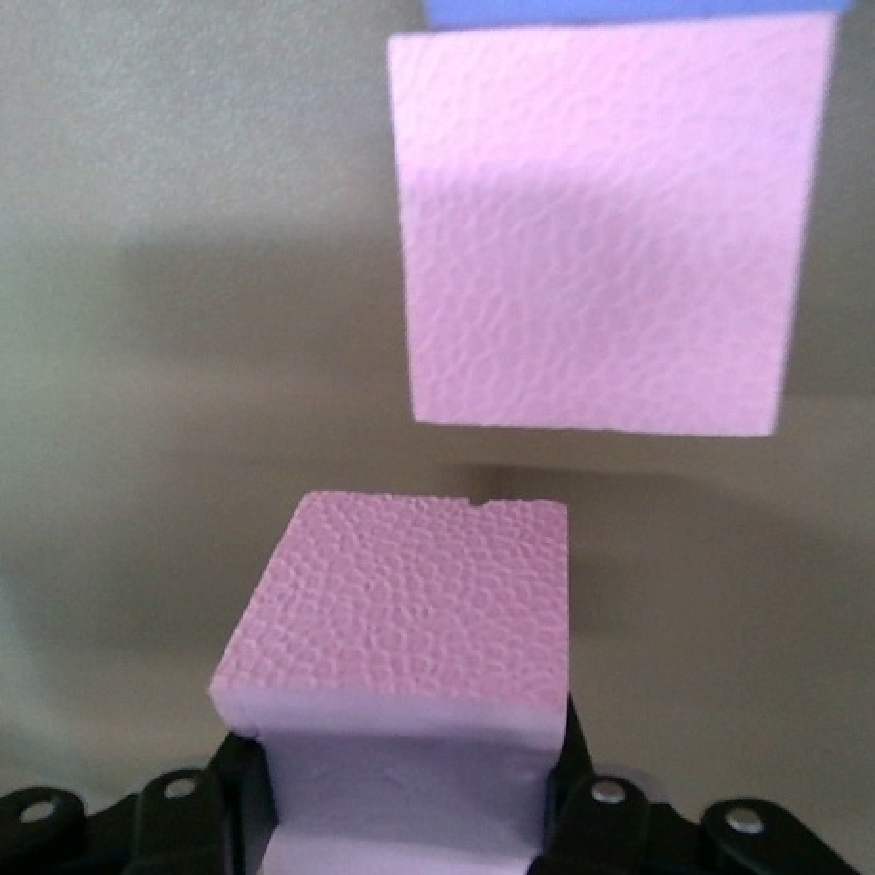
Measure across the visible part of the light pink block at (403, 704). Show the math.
Actual span ~ 5.8 cm
Edge pixels: (210, 696), (565, 711)
Span in the image = sqrt((565 - 210)**2 + (711 - 696)**2) = 355 px
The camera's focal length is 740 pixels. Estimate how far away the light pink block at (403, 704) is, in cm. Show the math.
Distance from the camera = focal length * actual span / span in the image = 740 * 5.8 / 355 = 12.1 cm
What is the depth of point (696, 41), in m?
0.10
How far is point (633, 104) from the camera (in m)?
0.11
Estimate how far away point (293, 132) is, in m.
0.18
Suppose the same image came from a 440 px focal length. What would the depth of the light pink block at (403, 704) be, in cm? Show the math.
Distance from the camera = focal length * actual span / span in the image = 440 * 5.8 / 355 = 7.2 cm
